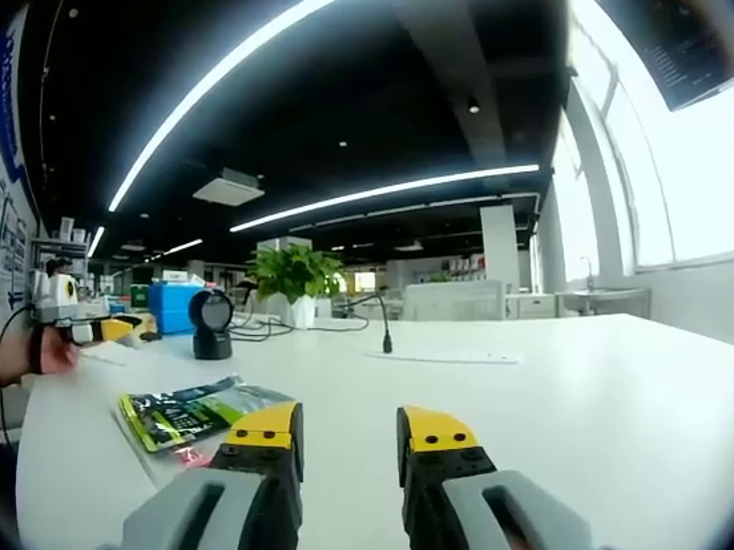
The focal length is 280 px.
### Estimate the distance between the camera and the surface at x=337, y=53. Round it.
Approx. 184 cm.

### Estimate the distance between the camera and the surface at x=468, y=112. Round it.
Approx. 253 cm.

### Estimate the distance between the camera and the surface at x=310, y=183. Round it.
Approx. 421 cm.

